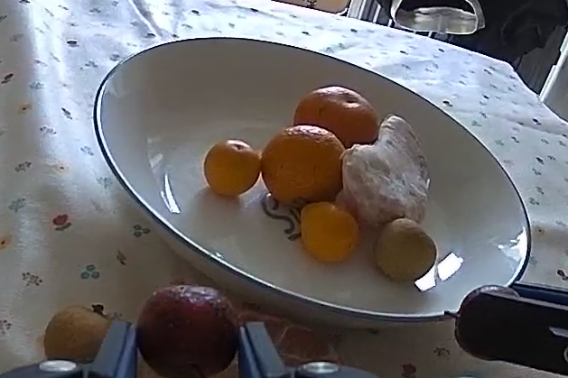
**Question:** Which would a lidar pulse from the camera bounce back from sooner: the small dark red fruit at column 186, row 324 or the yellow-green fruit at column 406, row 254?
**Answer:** the small dark red fruit

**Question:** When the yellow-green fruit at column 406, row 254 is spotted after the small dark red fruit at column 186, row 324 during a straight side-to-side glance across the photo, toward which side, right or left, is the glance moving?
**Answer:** right

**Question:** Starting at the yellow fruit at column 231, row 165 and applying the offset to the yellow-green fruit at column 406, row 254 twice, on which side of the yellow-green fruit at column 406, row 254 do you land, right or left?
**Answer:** right

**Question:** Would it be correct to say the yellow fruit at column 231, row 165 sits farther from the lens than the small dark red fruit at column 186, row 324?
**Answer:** yes

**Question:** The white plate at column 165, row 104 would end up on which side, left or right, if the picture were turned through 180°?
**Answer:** right

